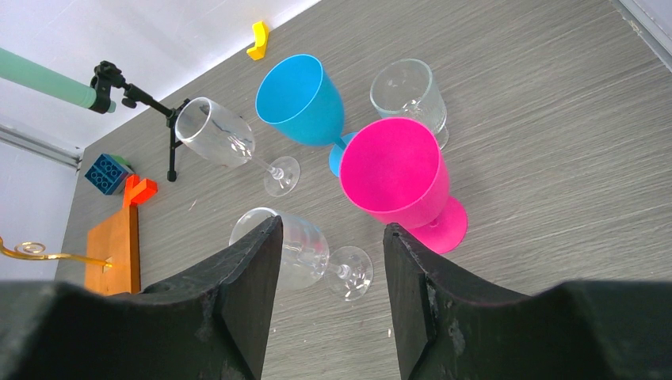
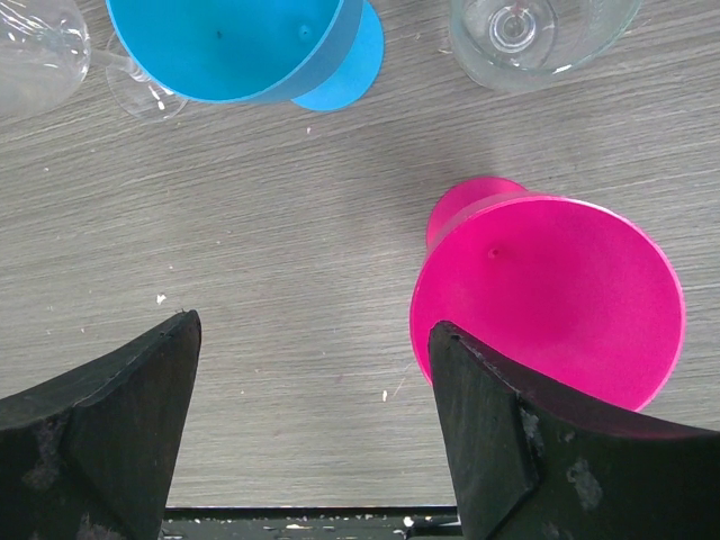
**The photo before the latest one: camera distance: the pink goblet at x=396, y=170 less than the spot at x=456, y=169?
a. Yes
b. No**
a.

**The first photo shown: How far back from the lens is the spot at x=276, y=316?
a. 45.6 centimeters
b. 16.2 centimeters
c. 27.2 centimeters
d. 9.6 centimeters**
a.

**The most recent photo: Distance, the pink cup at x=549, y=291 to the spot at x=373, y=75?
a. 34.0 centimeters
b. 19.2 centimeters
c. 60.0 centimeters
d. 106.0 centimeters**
b.

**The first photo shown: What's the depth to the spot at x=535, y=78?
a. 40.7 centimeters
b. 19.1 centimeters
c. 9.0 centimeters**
a.

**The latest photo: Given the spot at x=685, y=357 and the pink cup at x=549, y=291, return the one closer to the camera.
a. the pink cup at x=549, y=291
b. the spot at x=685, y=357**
a.

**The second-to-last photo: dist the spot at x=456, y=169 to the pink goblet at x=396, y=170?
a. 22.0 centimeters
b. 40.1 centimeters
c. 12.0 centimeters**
c.

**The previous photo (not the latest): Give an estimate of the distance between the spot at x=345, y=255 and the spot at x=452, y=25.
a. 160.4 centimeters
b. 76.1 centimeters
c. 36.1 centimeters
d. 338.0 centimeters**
c.

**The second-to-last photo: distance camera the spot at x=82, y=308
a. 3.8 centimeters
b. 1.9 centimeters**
a.

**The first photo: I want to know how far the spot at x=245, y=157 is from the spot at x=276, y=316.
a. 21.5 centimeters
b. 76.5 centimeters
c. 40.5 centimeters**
a.

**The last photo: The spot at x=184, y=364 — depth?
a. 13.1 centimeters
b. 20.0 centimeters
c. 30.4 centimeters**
a.

